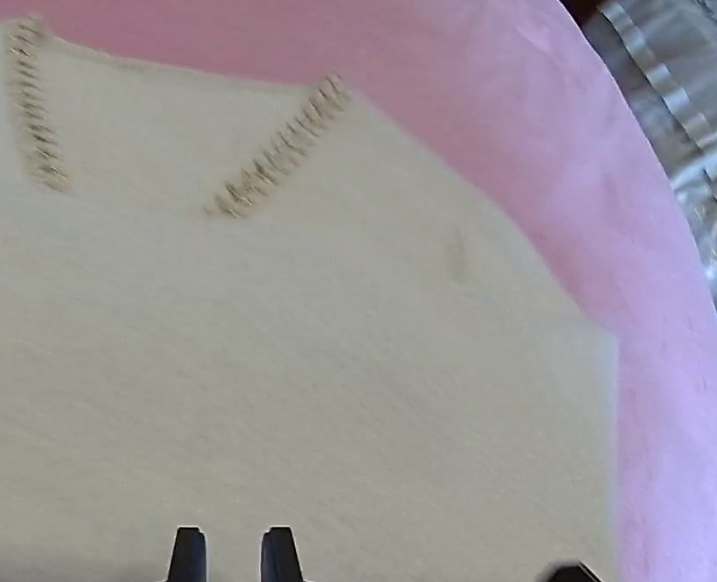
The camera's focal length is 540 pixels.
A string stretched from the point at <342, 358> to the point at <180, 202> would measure 89 mm.
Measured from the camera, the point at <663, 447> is 311 mm away.
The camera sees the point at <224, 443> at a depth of 170 mm.
